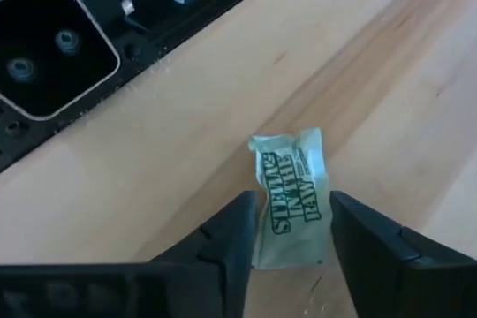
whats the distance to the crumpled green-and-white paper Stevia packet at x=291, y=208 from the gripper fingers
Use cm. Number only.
0.6
